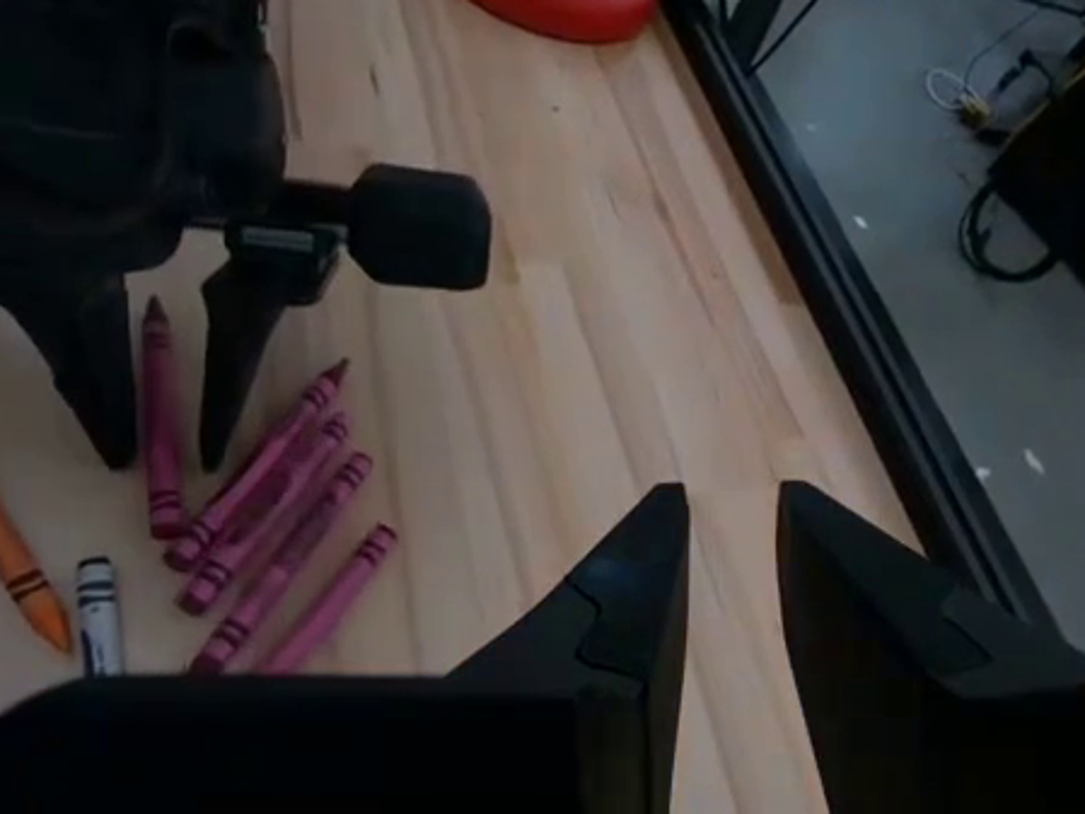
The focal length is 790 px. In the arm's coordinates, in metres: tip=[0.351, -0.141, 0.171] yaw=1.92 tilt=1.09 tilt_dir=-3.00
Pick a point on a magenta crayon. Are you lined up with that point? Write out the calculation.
Magenta crayon: at (298, 472)
Going straight down, the gripper lands at: (477, 787)
Offset right in the image ≈ -0.076 m
Offset up in the image ≈ 0.088 m
Image right, in the arm's axes = (cos(yaw), sin(yaw)) = (cos(1.92), sin(1.92)) = (-0.342, 0.940)
Image up, in the arm's axes = (-sin(yaw), cos(yaw)) = (-0.940, -0.342)
Move = offset right * image right + offset up * image up = -0.076 * (-0.342, 0.940) + 0.088 * (-0.940, -0.342) = (-0.057, -0.102) m
New position = tip + move = (0.351, -0.141) + (-0.057, -0.102) = (0.294, -0.243) m
Length of the move = sqrt((-0.057)^2 + (-0.102)^2) = 0.117 m
Lined up (within 0.02 m)? 0.117 >= 0.02, so no
